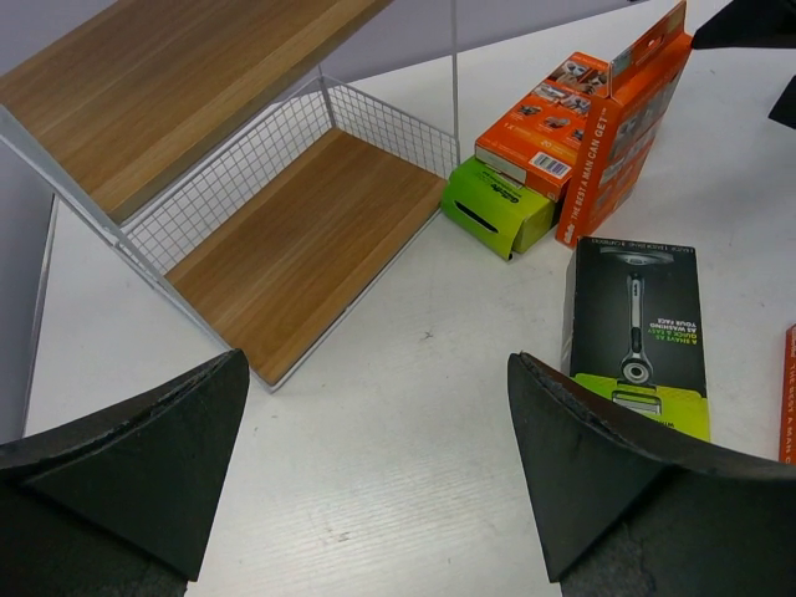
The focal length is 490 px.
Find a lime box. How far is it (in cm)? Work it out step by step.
Pixel: (498, 212)
Edges: (449, 177), (540, 238)
Span in pixels = √((540 − 449)² + (238 − 177)²) = 110 px
True span ≈ 11.0 cm
Depth = focal length × true span ÷ span in pixels = 490 × 11.0 ÷ 110 = 49.0 cm
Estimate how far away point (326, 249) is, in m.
0.513
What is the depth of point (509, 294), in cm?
47.4
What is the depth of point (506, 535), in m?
0.370
